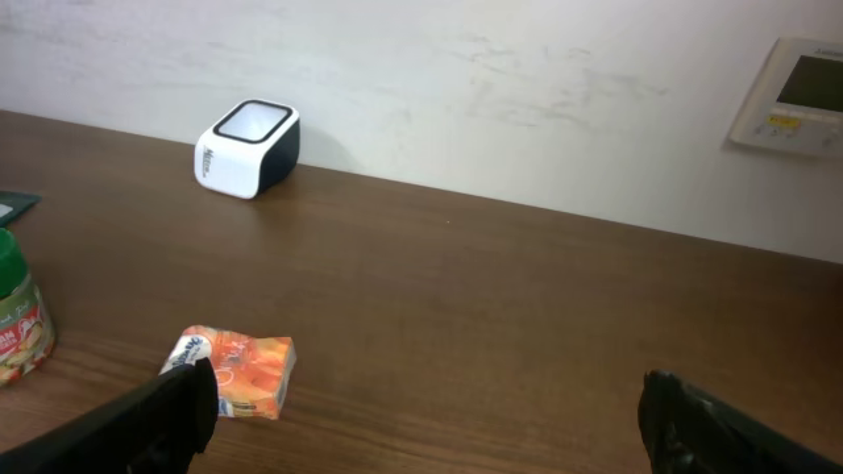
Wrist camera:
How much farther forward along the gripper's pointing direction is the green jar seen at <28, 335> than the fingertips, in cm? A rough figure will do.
14
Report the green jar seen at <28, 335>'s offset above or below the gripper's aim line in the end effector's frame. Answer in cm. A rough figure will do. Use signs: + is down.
10
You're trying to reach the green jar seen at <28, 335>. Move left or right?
left
